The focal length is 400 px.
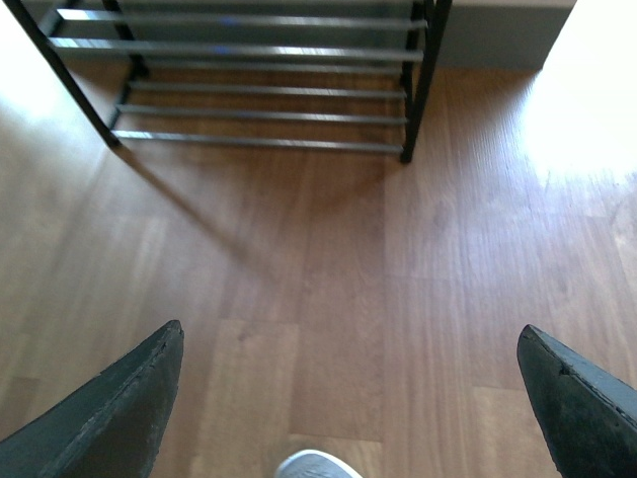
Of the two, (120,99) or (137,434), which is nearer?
(137,434)

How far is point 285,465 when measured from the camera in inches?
19.06

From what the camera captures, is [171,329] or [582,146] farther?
[582,146]

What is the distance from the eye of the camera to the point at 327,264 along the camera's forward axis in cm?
61.7

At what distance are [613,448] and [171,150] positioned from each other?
777 millimetres

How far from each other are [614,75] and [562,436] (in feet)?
3.170

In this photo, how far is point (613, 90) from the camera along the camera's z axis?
77.6 cm

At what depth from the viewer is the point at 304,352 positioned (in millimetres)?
561

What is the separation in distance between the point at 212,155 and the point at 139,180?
135 millimetres

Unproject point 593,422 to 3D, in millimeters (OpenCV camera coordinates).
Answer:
(51, 34, 74)

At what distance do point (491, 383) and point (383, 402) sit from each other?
147 mm

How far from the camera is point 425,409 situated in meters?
0.520

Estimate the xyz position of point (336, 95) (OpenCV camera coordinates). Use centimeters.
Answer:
(3.5, -27.7, 78.3)

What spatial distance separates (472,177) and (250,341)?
449 mm

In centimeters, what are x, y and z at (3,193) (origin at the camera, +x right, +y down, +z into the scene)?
(-55.9, -8.0, 71.0)

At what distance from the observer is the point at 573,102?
763mm

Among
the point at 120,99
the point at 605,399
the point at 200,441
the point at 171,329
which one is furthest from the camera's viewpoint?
the point at 120,99

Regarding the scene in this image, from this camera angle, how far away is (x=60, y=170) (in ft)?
2.396

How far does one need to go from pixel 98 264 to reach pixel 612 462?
687mm

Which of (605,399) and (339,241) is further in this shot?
(339,241)

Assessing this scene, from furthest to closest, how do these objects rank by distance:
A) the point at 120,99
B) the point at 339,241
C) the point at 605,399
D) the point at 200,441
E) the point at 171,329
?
1. the point at 120,99
2. the point at 339,241
3. the point at 200,441
4. the point at 171,329
5. the point at 605,399

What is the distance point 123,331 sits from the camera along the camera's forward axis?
579mm

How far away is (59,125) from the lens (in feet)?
2.626
